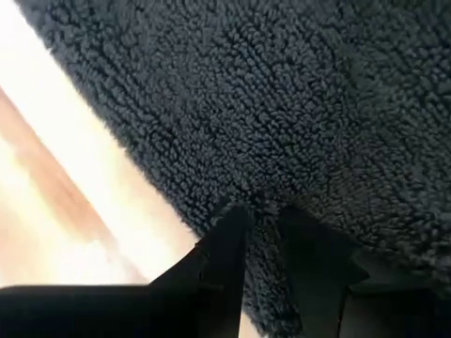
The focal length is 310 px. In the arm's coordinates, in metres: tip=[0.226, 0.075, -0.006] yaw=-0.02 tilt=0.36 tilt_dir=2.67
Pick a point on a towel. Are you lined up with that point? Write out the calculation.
Towel: pixel (343, 108)
Where the gripper would land: (270, 217)
Error right in the image ~ 0.023 m
Error up in the image ~ 0.040 m
Image right, in the arm's axes = (cos(yaw), sin(yaw)) = (cos(-0.02), sin(-0.02)) = (1.000, -0.020)
Image up, in the arm's axes = (-sin(yaw), cos(yaw)) = (0.020, 1.000)
Move = error right * image right + error up * image up = 0.023 * (1.000, -0.020) + 0.040 * (0.020, 1.000) = (0.024, 0.040) m
New position = tip + move = (0.226, 0.075) + (0.024, 0.040) = (0.250, 0.115) m
Distance to move = sqrt(0.024**2 + 0.040**2) = 0.047 m
Lined up (within 0.02 m)? 0.047 >= 0.02, so no
